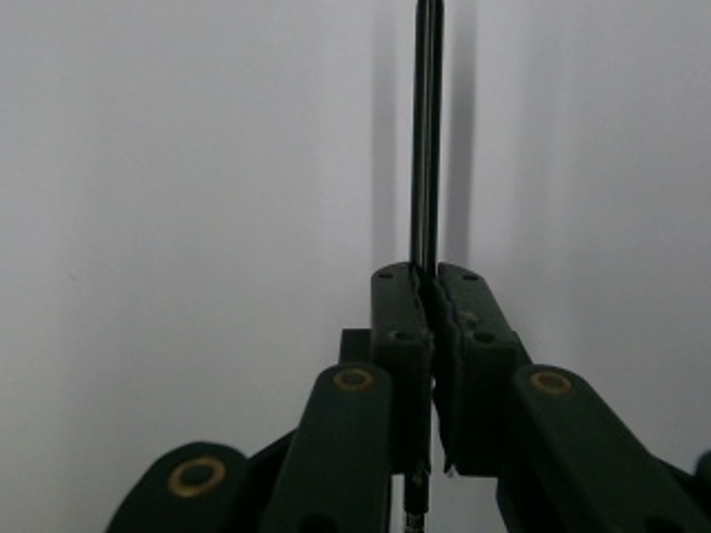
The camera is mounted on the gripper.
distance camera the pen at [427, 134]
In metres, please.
Around 0.098 m.
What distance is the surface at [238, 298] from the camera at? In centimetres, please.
Around 14.1 cm.
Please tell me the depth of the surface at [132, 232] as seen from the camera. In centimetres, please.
Around 14.3 cm.
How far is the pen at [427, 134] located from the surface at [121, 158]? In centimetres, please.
Around 9.5 cm.
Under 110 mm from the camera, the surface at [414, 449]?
Yes.
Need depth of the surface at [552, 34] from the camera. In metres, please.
Around 0.131 m.
